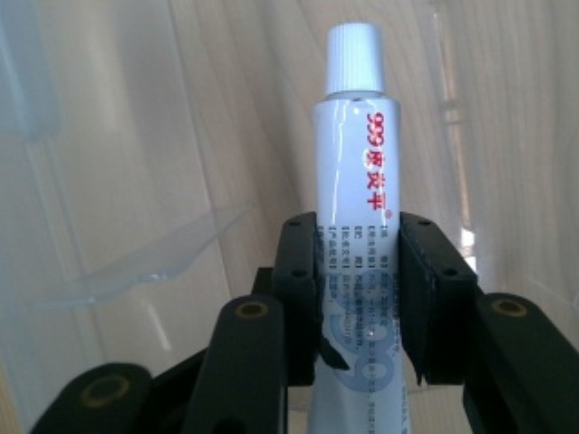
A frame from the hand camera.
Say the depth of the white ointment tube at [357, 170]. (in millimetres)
86

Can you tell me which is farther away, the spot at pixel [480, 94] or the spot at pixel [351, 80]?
spot at pixel [480, 94]

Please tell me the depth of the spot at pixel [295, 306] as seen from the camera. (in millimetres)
75

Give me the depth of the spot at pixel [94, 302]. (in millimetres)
166

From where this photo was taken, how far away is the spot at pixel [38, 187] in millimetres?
160

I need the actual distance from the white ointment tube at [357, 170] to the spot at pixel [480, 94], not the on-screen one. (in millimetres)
91

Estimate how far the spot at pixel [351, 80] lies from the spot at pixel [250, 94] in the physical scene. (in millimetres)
74

